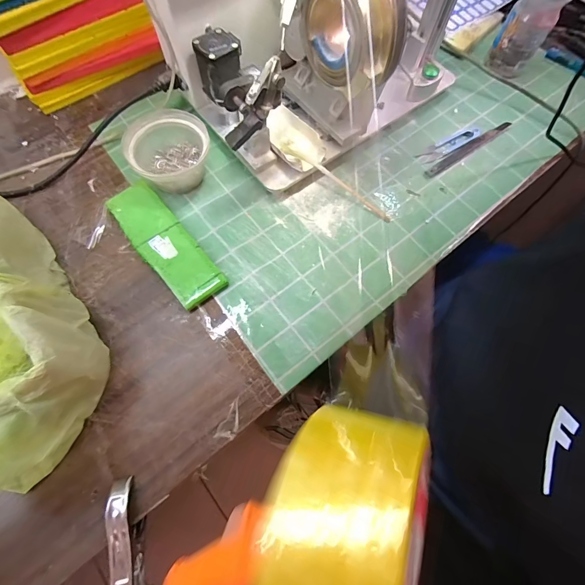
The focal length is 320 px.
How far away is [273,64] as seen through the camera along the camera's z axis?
29.8cm

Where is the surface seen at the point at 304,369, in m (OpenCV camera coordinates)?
(0.013, 0.082, 0.344)

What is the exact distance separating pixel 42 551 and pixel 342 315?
354 millimetres

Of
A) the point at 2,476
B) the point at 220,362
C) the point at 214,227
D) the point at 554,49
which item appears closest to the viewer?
the point at 2,476

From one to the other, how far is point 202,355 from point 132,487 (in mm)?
134

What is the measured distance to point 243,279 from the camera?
0.38m

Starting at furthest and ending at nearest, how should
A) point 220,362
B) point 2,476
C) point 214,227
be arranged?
point 214,227
point 220,362
point 2,476

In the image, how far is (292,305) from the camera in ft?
1.21

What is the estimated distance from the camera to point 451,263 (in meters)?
0.47

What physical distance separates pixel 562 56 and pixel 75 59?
0.74 m

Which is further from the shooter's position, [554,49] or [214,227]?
[554,49]

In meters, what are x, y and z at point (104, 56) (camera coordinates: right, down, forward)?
(-0.267, -0.334, 0.457)

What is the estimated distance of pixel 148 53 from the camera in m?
0.48

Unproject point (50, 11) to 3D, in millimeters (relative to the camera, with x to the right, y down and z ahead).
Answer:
(-293, -341, 390)

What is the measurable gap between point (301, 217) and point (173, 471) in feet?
1.02

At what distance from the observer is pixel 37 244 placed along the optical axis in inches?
14.61

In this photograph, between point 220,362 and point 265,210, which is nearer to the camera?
point 220,362

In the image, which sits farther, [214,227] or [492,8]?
[492,8]

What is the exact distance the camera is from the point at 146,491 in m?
0.30

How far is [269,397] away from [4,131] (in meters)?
0.52

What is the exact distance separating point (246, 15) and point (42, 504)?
56.6 cm

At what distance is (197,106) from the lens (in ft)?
1.44

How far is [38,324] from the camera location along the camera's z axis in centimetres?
26.2
